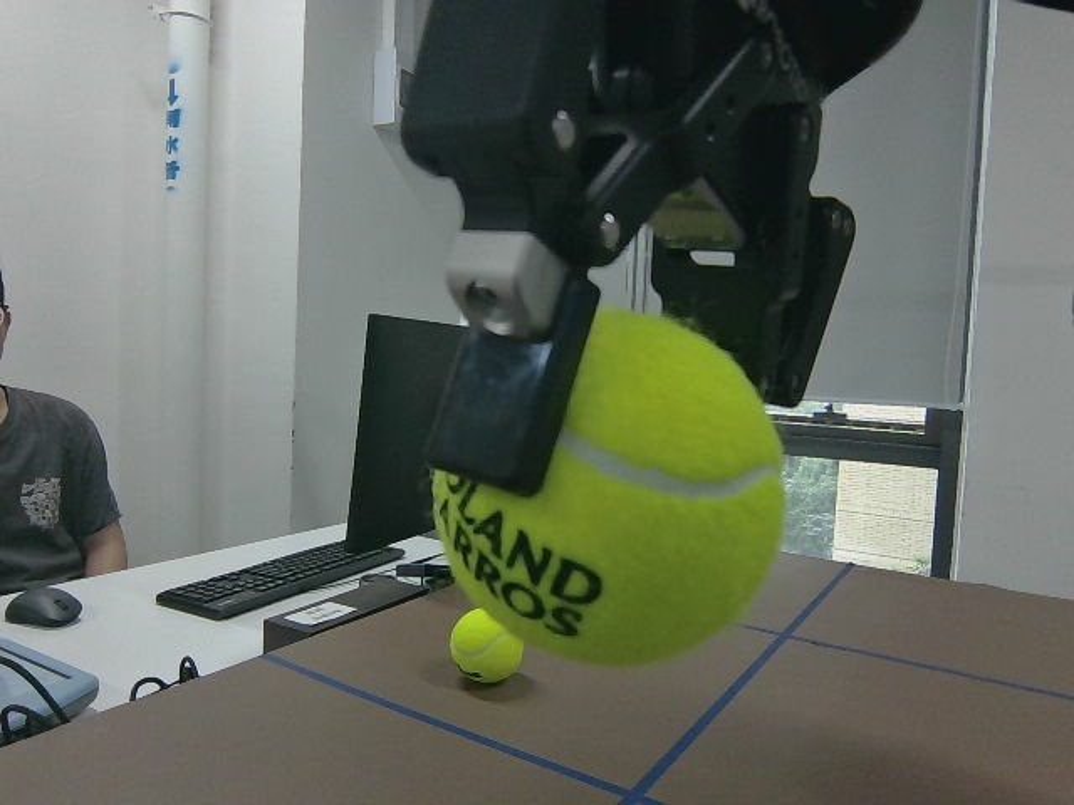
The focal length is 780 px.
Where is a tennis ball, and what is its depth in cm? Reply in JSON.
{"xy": [643, 545], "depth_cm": 13.5}
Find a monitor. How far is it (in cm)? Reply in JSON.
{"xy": [408, 351], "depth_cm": 108.6}
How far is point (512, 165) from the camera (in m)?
0.12
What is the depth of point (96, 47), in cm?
243.0
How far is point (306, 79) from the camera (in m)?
2.33
